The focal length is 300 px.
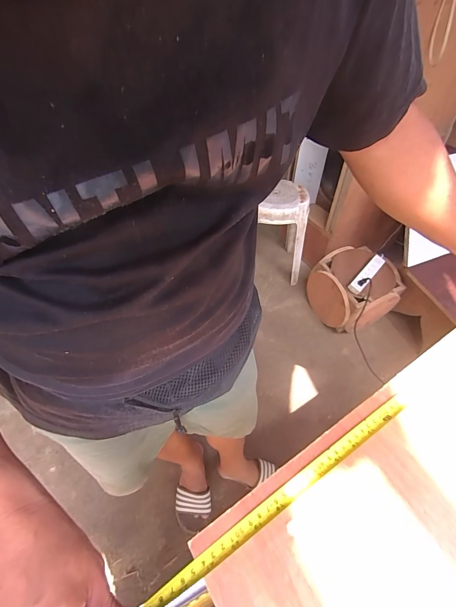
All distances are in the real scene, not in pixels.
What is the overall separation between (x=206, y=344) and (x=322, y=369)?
1.144m

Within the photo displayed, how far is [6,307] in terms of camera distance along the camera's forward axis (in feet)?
0.713

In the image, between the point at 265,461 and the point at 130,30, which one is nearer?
the point at 130,30

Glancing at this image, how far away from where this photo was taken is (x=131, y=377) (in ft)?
0.874

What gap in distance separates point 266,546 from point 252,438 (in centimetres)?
93.8

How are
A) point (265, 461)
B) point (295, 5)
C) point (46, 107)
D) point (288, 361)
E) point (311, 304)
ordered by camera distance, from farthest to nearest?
point (311, 304) > point (288, 361) > point (265, 461) > point (295, 5) > point (46, 107)

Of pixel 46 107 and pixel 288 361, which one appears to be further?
pixel 288 361

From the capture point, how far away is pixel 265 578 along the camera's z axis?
249 millimetres

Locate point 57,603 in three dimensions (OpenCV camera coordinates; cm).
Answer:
(-11.1, 19.5, 19.3)

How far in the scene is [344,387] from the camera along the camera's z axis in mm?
1277

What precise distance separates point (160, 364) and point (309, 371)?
115.2 cm

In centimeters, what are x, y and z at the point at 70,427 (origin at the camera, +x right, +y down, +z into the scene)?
(-21.0, 16.6, 39.7)

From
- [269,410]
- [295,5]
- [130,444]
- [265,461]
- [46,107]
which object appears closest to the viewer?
[46,107]

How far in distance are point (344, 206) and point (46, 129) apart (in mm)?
1461

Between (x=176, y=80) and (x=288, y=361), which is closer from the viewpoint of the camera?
(x=176, y=80)

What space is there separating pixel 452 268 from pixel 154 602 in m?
1.511

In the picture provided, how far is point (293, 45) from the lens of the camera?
18.0 cm

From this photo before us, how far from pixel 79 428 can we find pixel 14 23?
40.9 centimetres

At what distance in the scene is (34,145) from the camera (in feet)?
0.483

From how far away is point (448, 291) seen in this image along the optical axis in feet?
4.028

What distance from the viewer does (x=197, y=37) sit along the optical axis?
6.24 inches

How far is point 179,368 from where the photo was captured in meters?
0.287

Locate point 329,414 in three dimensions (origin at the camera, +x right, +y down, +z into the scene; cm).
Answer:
(41.6, 45.3, 121.6)
